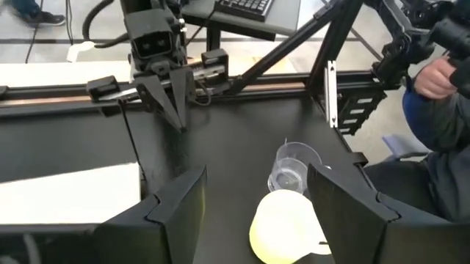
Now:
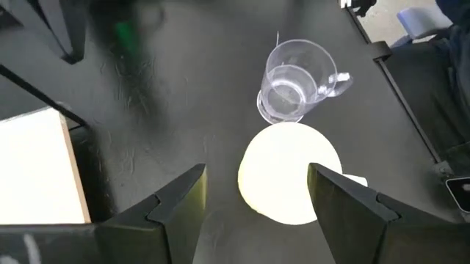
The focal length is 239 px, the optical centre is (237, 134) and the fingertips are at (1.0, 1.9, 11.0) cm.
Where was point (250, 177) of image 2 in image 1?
[262, 228]
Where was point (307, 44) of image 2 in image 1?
[303, 146]
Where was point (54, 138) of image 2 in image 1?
[132, 181]
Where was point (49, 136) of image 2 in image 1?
[130, 180]
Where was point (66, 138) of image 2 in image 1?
[139, 183]
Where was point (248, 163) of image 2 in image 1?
[259, 215]
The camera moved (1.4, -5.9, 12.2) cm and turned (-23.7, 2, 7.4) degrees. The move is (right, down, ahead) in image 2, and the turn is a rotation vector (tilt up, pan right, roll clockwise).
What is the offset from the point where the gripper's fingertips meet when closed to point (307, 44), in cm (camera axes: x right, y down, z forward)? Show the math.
Match in image 1: (303, 146)
Lens distortion: small
Corrected for the turn = (303, 146) rotated by (23.7, -2, -7.4) degrees = (293, 35)
Shift in x = 293 - 307 = -14 px
Pixels from centre = 293 - 237 = 56 px
Depth = (focal length * move right - pixels from centre * move ahead) / shift = (239 * 1.4 - 56 * 12.2) / (-14) = (334.6 - 683.2) / (-14) = -348.6 / (-14) = 24.9 cm
Right of the camera: about 7.4 cm
Down from the camera: about -9.5 cm
Offset = (right, down, depth) - fingertips = (7.4, -9.5, 24.9) - (1.0, 1.9, 11.0) = (6.4, -11.4, 13.9) cm
Between the fingers? no
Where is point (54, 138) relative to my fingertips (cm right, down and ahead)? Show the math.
Match in image 1: (132, 181)
Lens distortion: small
Corrected for the turn = (132, 181) rotated by (23.7, -2, -7.4) degrees = (123, 95)
Shift in x = 123 - 54 = 69 px
Pixels from centre = 123 - 237 = -114 px
Depth = (focal length * move right - pixels from centre * move ahead) / shift = (239 * 1.4 - (-114) * 12.2) / 69 = (334.6 - (-1390.8)) / 69 = 1725.4 / 69 = 25.0 cm
Right of the camera: about -19.4 cm
Down from the camera: about 0.4 cm
Offset = (right, down, depth) - fingertips = (-19.4, 0.4, 25.0) - (1.0, 1.9, 11.0) = (-20.4, -1.5, 14.0) cm
Between the fingers? no
